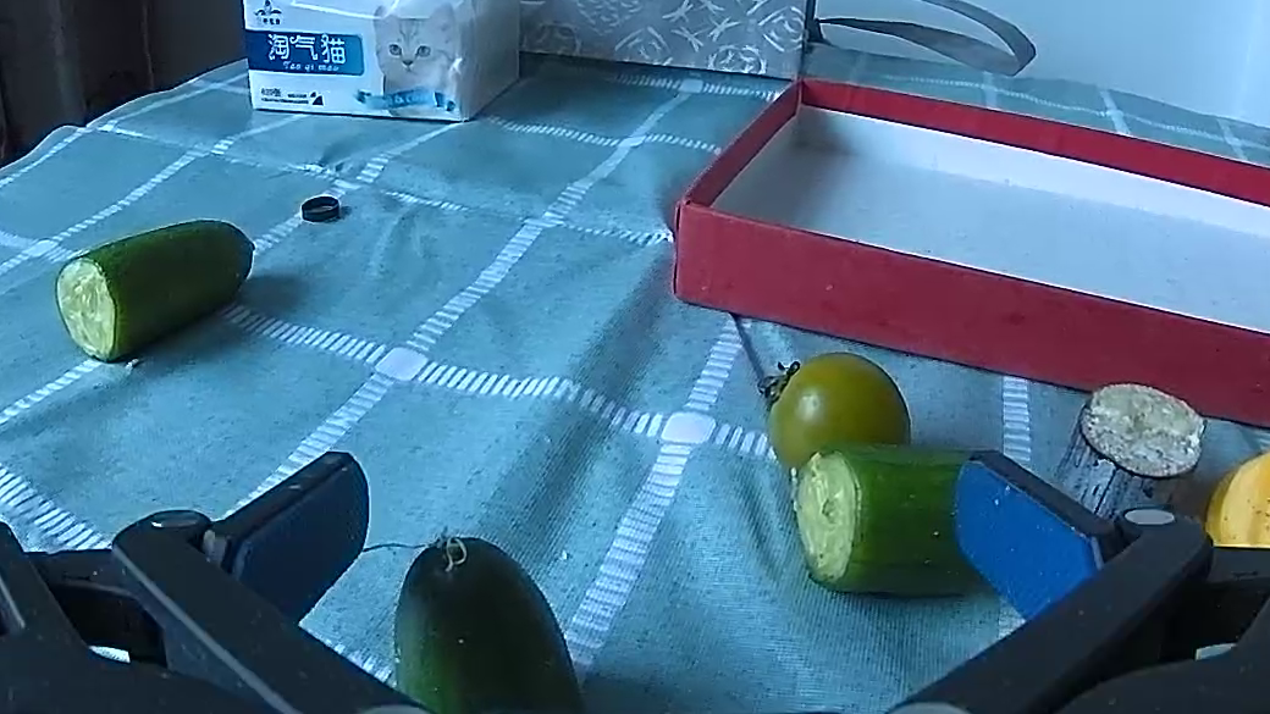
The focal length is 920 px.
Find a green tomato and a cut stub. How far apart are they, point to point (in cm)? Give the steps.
Green tomato: pixel (833, 400), depth ≈ 21.1 cm
Cut stub: pixel (1132, 439), depth ≈ 19.7 cm
Difference across the image ≈ 7.4 cm
Depth difference = 21.1 - 19.7 = 1.4 cm
Straight-line distance = sqrt(difference across the image^2 + depth difference^2) = sqrt(7.4^2 + 1.4^2) = 7.5 cm
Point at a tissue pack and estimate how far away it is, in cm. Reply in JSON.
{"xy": [365, 37], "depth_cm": 43.7}
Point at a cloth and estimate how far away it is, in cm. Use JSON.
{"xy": [487, 335], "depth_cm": 28.0}
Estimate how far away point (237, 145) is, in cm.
40.9
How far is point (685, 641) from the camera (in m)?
0.18
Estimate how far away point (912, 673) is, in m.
0.17
